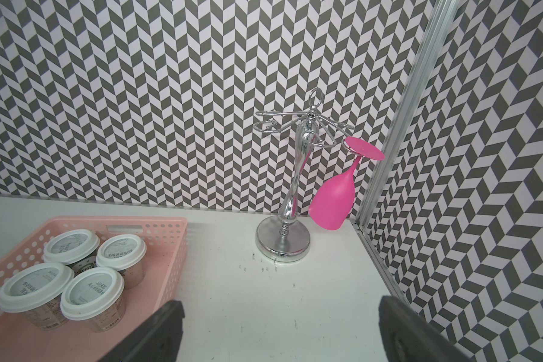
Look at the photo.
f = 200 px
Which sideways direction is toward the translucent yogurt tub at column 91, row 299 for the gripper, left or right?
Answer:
left
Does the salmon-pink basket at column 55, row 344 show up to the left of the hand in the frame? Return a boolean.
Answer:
true
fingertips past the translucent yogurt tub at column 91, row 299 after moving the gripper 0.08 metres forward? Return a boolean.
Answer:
false
